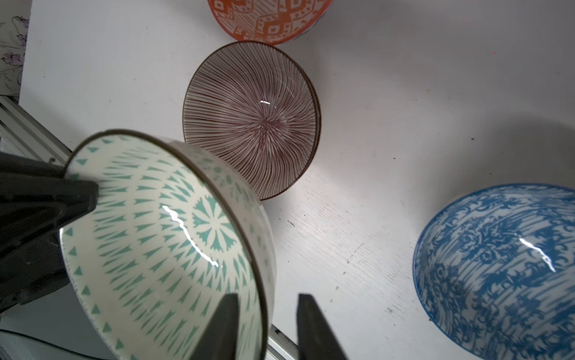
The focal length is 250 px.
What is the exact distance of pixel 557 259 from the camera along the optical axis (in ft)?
0.662

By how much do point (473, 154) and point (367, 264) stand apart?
0.127 metres

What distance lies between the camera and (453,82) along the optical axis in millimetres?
211

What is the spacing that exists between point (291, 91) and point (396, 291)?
20.2cm

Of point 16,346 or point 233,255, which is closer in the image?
point 233,255

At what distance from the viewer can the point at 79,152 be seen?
95 mm

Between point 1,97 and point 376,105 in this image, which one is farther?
point 1,97

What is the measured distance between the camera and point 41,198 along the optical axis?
94mm

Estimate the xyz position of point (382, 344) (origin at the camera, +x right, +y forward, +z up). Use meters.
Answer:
(0.093, 0.272, -0.154)

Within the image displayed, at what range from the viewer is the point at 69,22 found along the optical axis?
30.6 centimetres

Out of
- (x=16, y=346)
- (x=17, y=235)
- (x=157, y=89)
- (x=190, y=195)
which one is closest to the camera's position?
(x=17, y=235)

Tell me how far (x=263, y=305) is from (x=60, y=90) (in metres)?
0.451

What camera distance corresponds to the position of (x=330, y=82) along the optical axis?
0.234m

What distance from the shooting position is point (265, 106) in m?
0.227

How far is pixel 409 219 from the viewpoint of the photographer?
24.0 centimetres

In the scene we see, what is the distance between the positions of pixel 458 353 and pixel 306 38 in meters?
0.303

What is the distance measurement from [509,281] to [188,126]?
0.281 meters

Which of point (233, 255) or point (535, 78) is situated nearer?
point (233, 255)

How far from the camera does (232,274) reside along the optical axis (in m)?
0.141

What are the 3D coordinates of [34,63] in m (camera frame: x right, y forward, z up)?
(-0.396, 0.339, 0.169)

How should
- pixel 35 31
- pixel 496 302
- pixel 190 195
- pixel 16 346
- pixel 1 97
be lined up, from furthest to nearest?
pixel 16 346
pixel 1 97
pixel 35 31
pixel 496 302
pixel 190 195

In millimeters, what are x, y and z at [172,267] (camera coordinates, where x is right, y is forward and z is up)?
(-70, 147, -49)

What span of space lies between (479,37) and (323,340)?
0.766 ft
